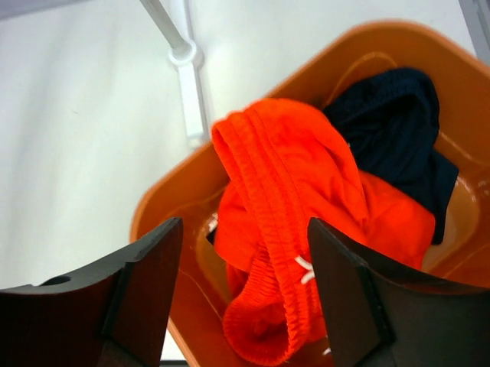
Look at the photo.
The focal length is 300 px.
(1) How far forward of the tool tip is the orange tub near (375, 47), along the tool axis? (Unit: centimetres)
Solution: about 25.3 cm
(2) In this picture, the orange tub is left of the gripper or right?
Solution: right
